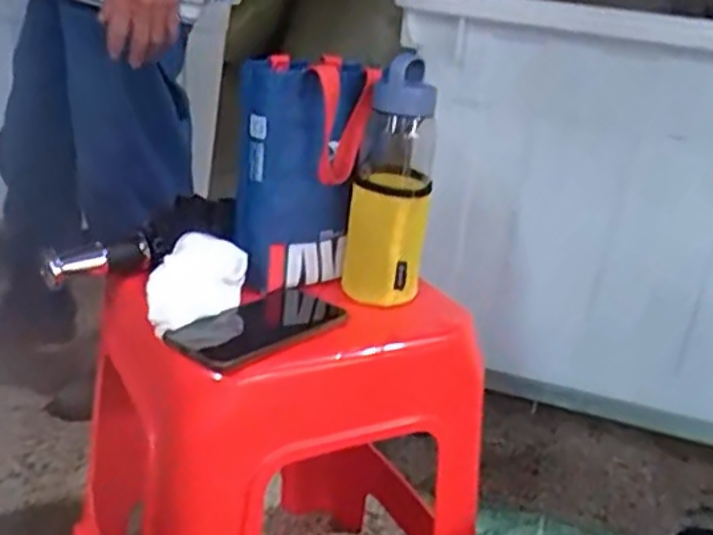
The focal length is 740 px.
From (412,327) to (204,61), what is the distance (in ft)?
3.368

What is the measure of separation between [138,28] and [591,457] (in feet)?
3.358

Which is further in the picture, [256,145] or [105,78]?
[105,78]

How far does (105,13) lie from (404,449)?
82.7cm

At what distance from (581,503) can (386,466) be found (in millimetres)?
413

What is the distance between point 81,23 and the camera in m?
0.994

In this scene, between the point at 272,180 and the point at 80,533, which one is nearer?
the point at 272,180

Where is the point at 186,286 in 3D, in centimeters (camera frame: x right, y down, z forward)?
(-14.5, 1.6, 62.9)

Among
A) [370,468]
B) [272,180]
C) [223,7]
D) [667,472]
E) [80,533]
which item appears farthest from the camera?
[223,7]

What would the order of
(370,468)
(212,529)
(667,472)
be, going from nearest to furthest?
(212,529)
(370,468)
(667,472)

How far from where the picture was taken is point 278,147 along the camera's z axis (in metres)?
0.650

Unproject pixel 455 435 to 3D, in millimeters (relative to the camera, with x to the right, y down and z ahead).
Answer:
(90, 153, 675)

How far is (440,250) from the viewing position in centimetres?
116.8

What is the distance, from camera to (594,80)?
100.7 centimetres

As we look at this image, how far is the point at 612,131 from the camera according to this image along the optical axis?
3.515ft

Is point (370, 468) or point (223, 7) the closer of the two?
point (370, 468)

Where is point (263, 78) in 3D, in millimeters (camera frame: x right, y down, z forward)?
(-79, -160, 623)

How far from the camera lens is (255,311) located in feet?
2.339

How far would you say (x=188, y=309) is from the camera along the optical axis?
2.021ft

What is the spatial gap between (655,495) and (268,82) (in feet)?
3.272

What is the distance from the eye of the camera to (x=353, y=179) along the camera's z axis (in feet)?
2.245

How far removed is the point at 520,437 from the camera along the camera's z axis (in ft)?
4.435

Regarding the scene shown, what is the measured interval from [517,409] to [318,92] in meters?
0.973
